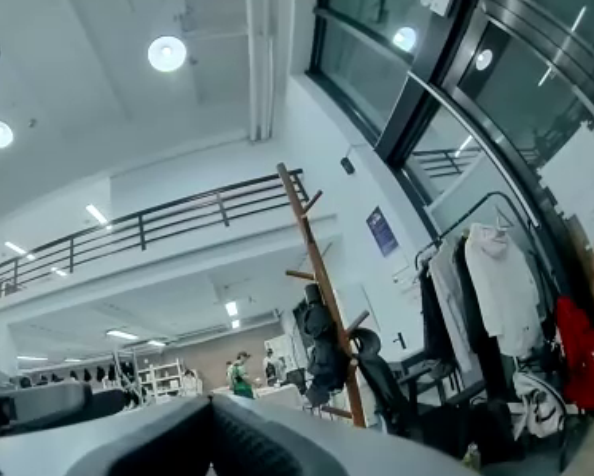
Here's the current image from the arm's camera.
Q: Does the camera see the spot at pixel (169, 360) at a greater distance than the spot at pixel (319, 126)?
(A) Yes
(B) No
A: A
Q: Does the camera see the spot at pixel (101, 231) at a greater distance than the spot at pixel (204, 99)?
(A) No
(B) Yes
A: A
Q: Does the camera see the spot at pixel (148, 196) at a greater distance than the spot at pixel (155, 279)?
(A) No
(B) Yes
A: B
